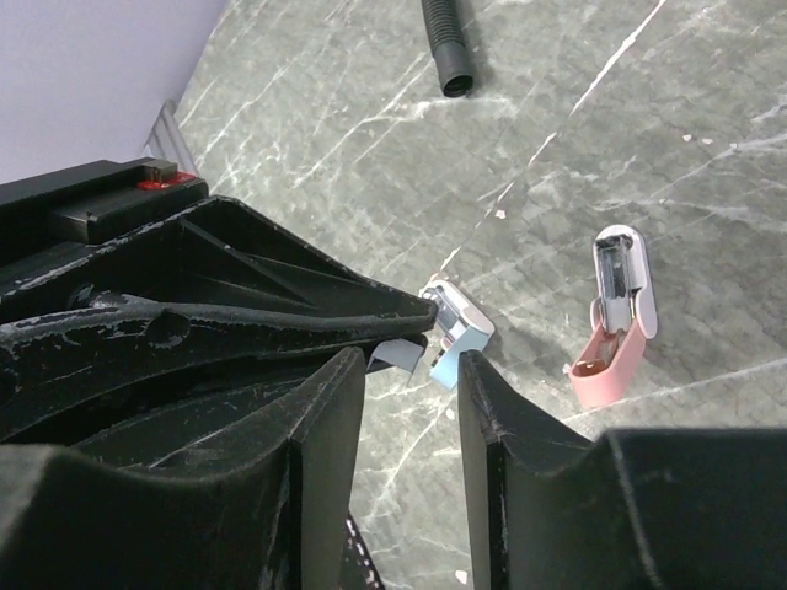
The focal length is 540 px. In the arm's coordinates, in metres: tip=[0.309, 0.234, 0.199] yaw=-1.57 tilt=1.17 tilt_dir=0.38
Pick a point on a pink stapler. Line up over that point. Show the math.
Pink stapler: at (604, 368)
Spot straight below the gripper: (600, 365)
Error right in the picture ≈ 0.001 m
Error up in the picture ≈ -0.001 m
Picture right, in the arm's axes = (cos(yaw), sin(yaw)) = (cos(-1.57), sin(-1.57)) = (0.001, -1.000)
Picture up, in the arm's axes = (-sin(yaw), cos(yaw)) = (1.000, 0.001)
Move = error right · picture right + error up · picture up = 0.001 · (0.001, -1.000) + (-0.001) · (1.000, 0.001) = (-0.001, -0.001) m
Goal = tip + move = (0.309, 0.234) + (-0.001, -0.001) = (0.308, 0.233) m
Length of the move = √((-0.001)² + (-0.001)²) = 0.001 m
Lined up already (within 0.02 m)? 0.001 < 0.02, so yes
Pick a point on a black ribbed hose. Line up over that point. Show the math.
Black ribbed hose: at (449, 49)
Spot straight below the gripper: (600, 365)
Error right in the picture ≈ -0.115 m
Error up in the picture ≈ 0.222 m
Picture right, in the arm's axes = (cos(yaw), sin(yaw)) = (cos(-1.57), sin(-1.57)) = (0.001, -1.000)
Picture up, in the arm's axes = (-sin(yaw), cos(yaw)) = (1.000, 0.001)
Move = error right · picture right + error up · picture up = -0.115 · (0.001, -1.000) + 0.222 · (1.000, 0.001) = (0.222, 0.115) m
Goal = tip + move = (0.309, 0.234) + (0.222, 0.115) = (0.531, 0.349) m
Length of the move = √(0.222² + 0.115²) = 0.250 m
Lined up already (within 0.02 m)? 0.250 ≥ 0.02, so no
